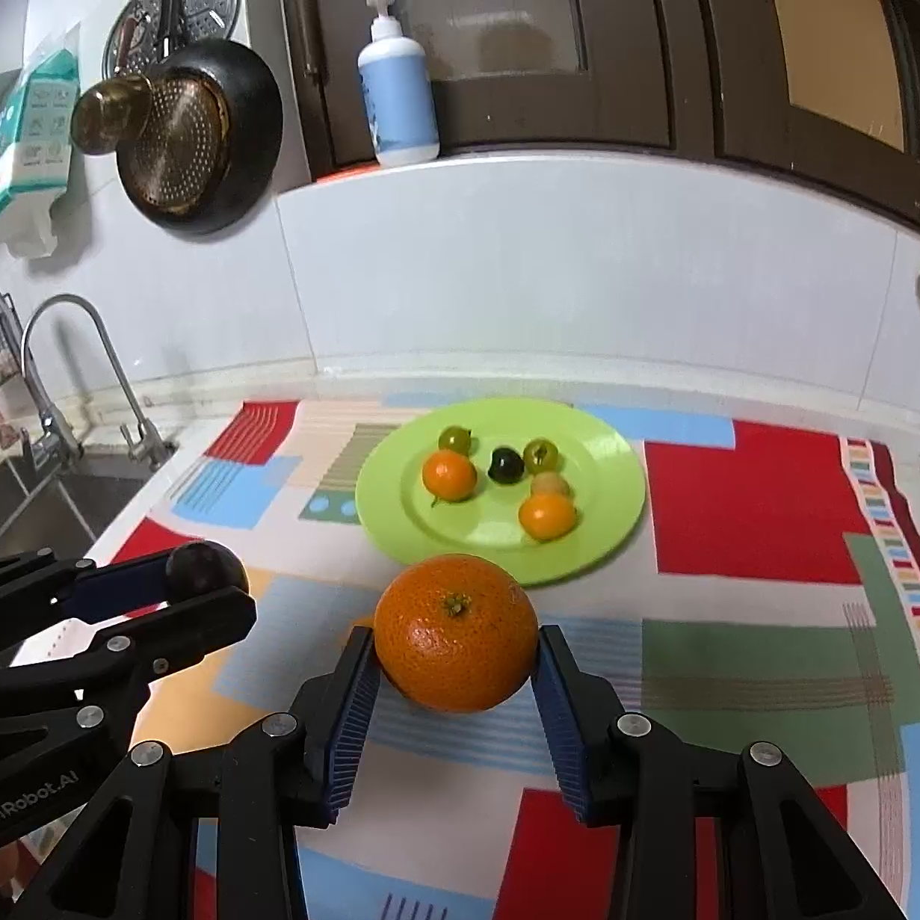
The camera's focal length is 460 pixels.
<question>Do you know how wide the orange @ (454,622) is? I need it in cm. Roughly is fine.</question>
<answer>4 cm</answer>
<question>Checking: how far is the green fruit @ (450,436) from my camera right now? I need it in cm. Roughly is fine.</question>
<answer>37 cm</answer>
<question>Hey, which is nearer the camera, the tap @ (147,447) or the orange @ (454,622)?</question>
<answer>The orange</answer>
